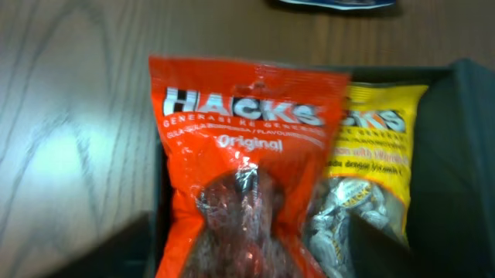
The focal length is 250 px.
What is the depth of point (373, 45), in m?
0.240
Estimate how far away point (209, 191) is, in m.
0.122
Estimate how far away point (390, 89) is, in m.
0.169
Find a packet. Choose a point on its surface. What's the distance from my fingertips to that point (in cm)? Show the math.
Where the fingertips would meet: at (244, 229), depth ≈ 9.5 cm
Packet: at (363, 188), depth ≈ 16.0 cm
Ahead = object depth - fingertip depth = 16.0 - 9.5 = 6.5 cm
Right of the fingertips ≈ 7.6 cm
Down from the fingertips ≈ -0.2 cm
Distance = sqrt(ahead^2 + right^2 + down^2) = sqrt(6.5^2 + 7.6^2 + (-0.2)^2) = 10.0 cm
